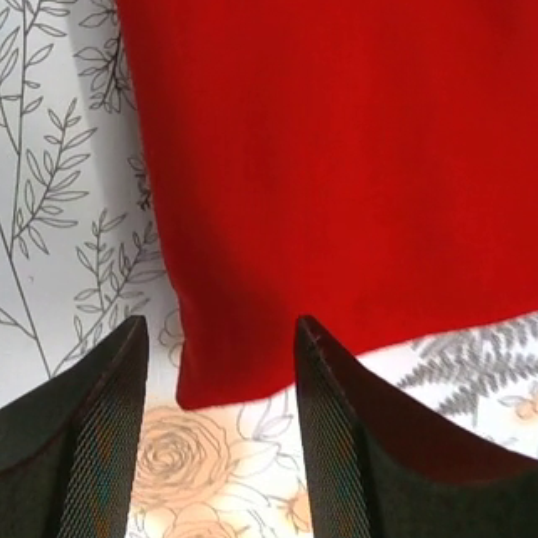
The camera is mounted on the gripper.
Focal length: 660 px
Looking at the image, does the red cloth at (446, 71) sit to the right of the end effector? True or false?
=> true
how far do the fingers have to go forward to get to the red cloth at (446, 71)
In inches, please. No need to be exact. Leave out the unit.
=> 2
